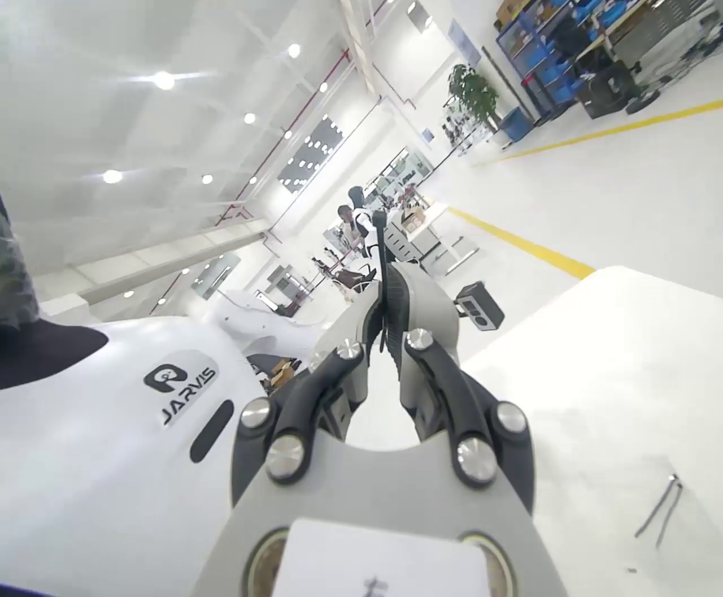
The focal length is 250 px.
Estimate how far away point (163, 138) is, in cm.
426.1
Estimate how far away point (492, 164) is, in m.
4.92
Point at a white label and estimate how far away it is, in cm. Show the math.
Location: (327, 558)
Edge pixels: (283, 557), (484, 557)
Size in the image = 484 - 283 = 201 px
True size: about 3.6 cm
Depth = focal length * true size / size in the image = 250 * 3.6 / 201 = 4.5 cm
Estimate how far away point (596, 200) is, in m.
1.99
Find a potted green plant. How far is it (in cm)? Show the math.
Location: (470, 87)
Edge pixels: (452, 69), (500, 120)
Size in the image = sqrt((500 - 452)^2 + (120 - 69)^2) = 70 px
True size: about 123.2 cm
Depth = focal length * true size / size in the image = 250 * 123.2 / 70 = 440.0 cm
